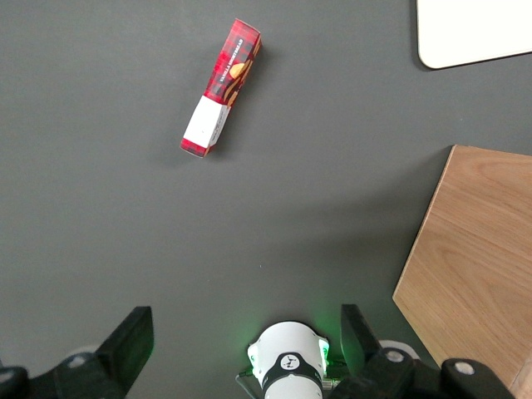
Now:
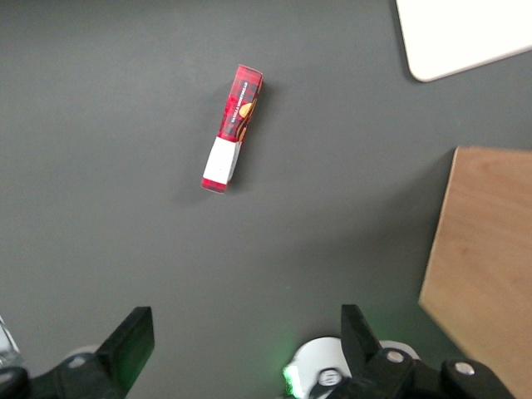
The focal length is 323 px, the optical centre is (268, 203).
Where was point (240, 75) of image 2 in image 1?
[236, 30]
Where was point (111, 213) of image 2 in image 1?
[84, 164]
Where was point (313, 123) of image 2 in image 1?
[309, 98]
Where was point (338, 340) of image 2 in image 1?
[304, 326]
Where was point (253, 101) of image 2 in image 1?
[246, 62]
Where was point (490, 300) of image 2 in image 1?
[463, 304]
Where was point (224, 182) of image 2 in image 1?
[205, 146]
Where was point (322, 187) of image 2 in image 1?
[310, 167]
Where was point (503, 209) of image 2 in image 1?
[491, 212]
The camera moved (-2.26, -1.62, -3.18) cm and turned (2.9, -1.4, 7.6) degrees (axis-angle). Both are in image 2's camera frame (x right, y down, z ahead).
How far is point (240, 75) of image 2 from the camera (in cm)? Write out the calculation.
Same point in image 1: (236, 30)
Lens distortion: small
Corrected for the turn = (236, 30) rotated by (-2.9, 1.4, -7.6) degrees = (224, 56)
Shift in y = 56 - 75 = -19 px
Pixels from centre = 56 - 203 = -147 px
Depth = (focal length * move down - pixels from centre * move ahead) / shift = (323 * (-1.62) - (-147) * (-3.18)) / (-19) = (-523.26 - 467.46) / (-19) = -990.72 / (-19) = 52.1 cm
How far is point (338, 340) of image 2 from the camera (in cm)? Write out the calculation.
Same point in image 1: (304, 326)
Lens distortion: small
Corrected for the turn = (304, 326) rotated by (-2.9, 1.4, -7.6) degrees = (330, 339)
Shift in x = 330 - 338 = -8 px, too small to triangulate
Depth ≈ 74.1 cm
